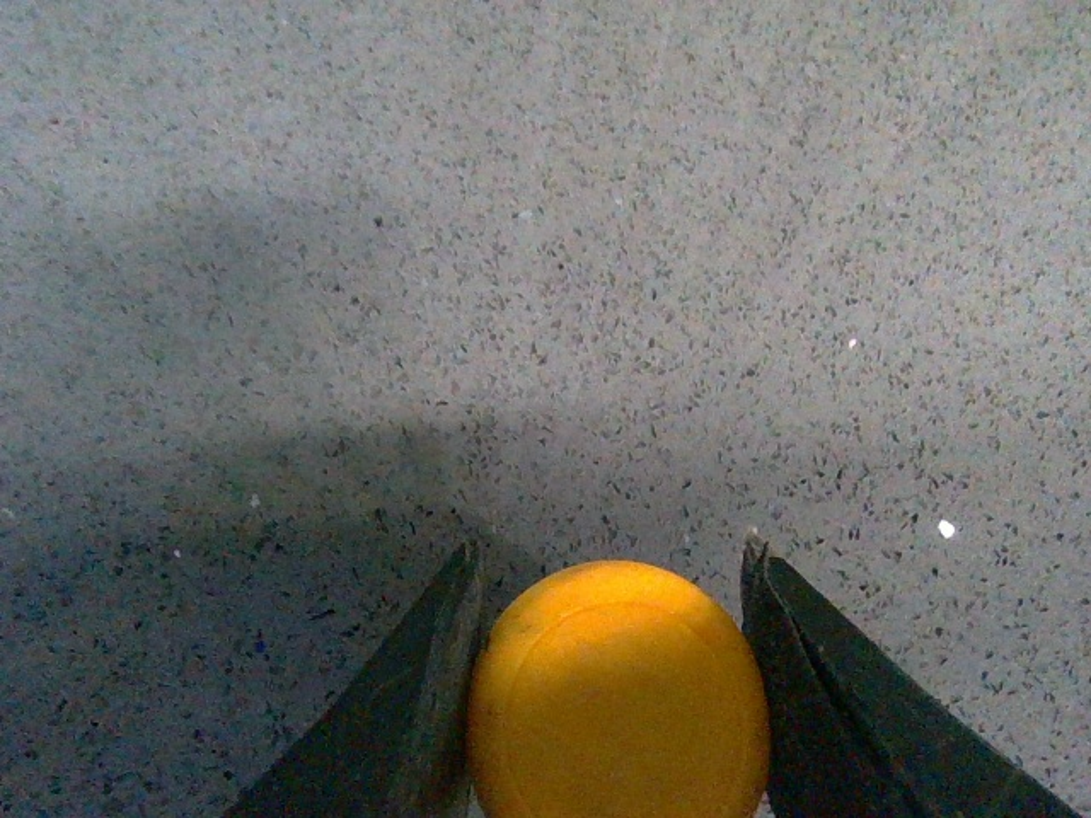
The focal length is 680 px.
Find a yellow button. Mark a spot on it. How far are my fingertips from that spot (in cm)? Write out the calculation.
Where the fingertips would meet: at (604, 562), depth ≈ 10.2 cm
Yellow button: at (619, 699), depth ≈ 7.8 cm
Forward = object depth - fingertip depth = 7.8 - 10.2 = -2.4 cm
Right of the fingertips ≈ 0.0 cm
Down from the fingertips ≈ 1.1 cm
Distance = √(forward² + right² + down²) = √((-2.4)² + 0.0² + 1.1²) = 2.6 cm
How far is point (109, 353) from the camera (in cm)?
18.6
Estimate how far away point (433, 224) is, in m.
0.210
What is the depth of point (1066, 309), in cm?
20.8
